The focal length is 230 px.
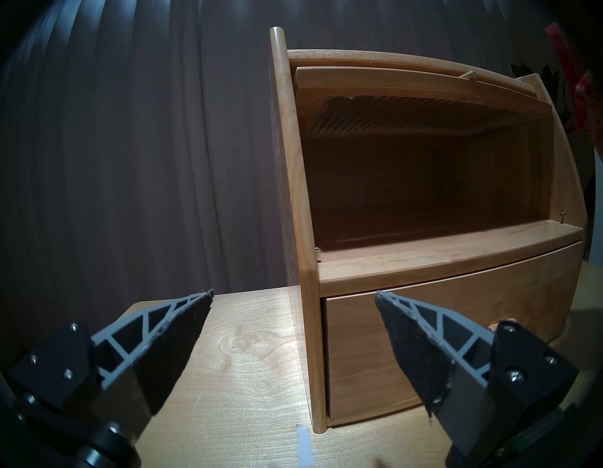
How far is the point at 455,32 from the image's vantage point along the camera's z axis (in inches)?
37.29

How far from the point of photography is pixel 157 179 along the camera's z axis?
0.95 metres

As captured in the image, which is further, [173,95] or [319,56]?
[173,95]

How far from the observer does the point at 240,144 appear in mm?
977

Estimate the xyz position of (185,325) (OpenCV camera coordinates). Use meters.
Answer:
(-0.042, 0.035, 0.081)

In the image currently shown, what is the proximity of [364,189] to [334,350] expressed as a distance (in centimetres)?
41.7

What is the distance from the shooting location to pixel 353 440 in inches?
7.36

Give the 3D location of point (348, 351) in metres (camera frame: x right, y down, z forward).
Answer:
(0.039, 0.092, 0.172)

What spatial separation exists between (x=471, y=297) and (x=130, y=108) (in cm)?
129.0

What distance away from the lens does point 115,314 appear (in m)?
1.04

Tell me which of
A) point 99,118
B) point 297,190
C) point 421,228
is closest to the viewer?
point 297,190

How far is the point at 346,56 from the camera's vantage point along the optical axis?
8.35 inches

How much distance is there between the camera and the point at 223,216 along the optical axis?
1012 mm

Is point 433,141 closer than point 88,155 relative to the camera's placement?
Yes

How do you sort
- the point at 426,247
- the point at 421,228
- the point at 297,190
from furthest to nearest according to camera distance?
1. the point at 421,228
2. the point at 426,247
3. the point at 297,190

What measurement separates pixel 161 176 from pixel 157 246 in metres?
0.32

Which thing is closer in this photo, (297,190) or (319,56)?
(297,190)

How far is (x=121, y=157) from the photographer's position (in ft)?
3.00

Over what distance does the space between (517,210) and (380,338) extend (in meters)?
0.36

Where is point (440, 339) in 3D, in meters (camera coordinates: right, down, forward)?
(0.043, 0.032, 0.064)

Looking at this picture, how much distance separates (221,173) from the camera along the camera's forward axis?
984 millimetres

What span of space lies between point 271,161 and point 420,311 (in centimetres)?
100.2

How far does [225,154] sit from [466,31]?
1.47m
